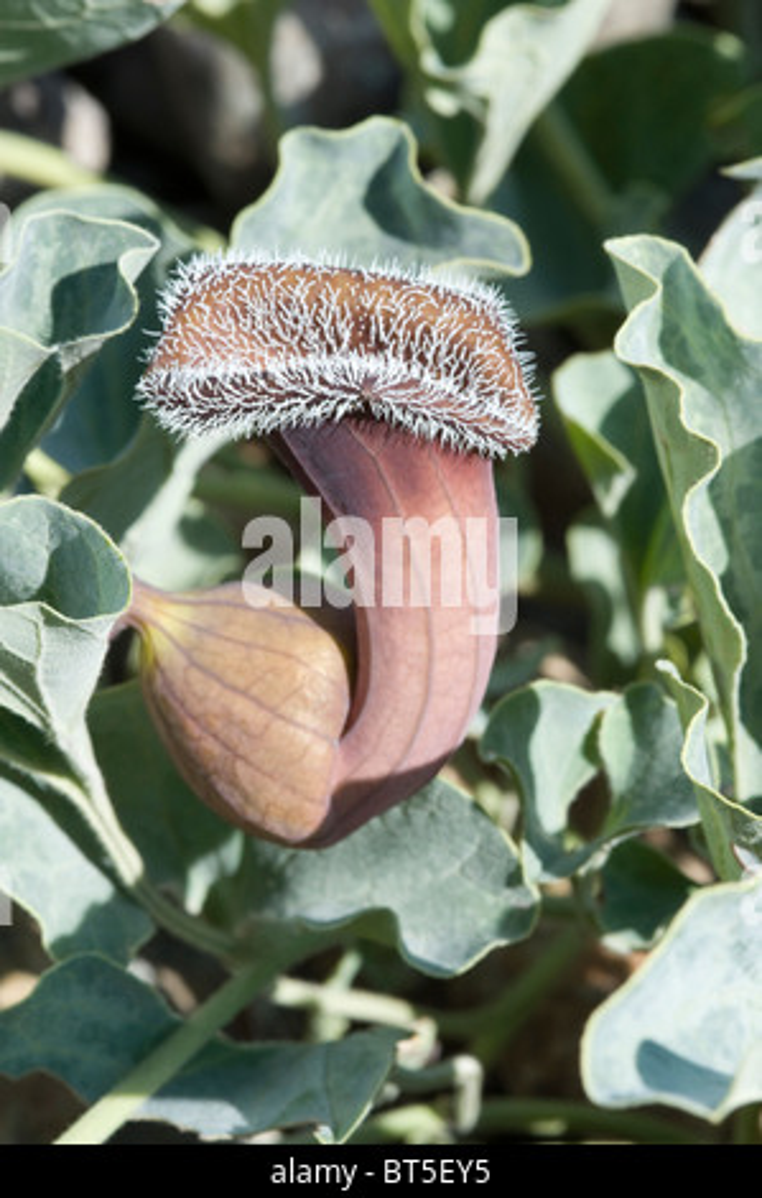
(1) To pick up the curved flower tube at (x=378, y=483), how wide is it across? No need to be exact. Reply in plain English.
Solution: About 4 cm across.
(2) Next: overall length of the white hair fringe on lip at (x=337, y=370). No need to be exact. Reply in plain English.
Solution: Probably 4 cm.
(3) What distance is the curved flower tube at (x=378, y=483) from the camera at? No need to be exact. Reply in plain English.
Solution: Roughly 27 cm from the viewpoint.
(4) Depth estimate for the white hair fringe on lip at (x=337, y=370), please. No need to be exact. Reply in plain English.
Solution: Depth: 26 cm.
